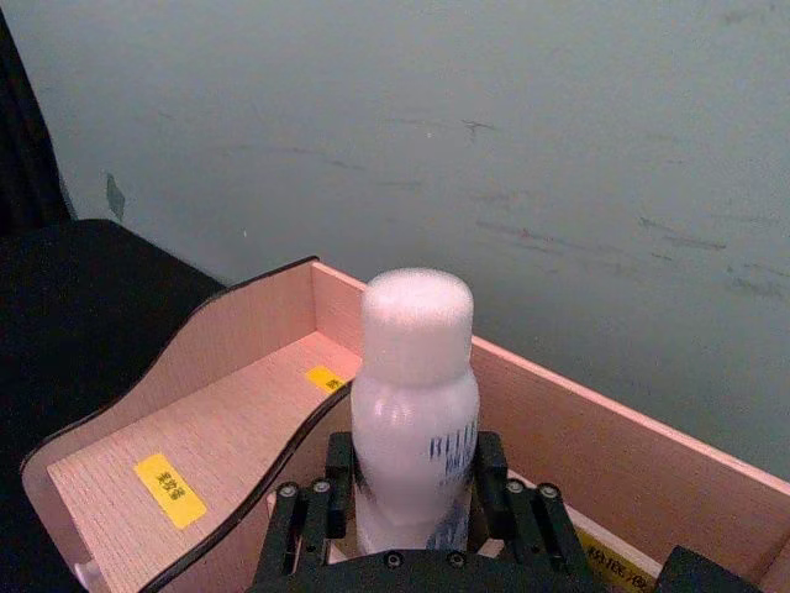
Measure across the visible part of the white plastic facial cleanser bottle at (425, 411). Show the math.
Actual size ≈ 3.7 cm
Endpoints: (351, 411), (478, 411)
Size in pixels = 478 - 351 = 127 px
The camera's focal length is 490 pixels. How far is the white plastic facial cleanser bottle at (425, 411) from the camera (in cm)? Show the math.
Distance = focal length * actual size / size in pixels = 490 * 3.7 / 127 = 14.3 cm
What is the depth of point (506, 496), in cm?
13.8
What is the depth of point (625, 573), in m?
0.157
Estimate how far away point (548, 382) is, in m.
0.218
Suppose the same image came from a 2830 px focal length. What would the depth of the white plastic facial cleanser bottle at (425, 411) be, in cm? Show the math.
Distance = focal length * actual size / size in pixels = 2830 * 3.7 / 127 = 82.4 cm
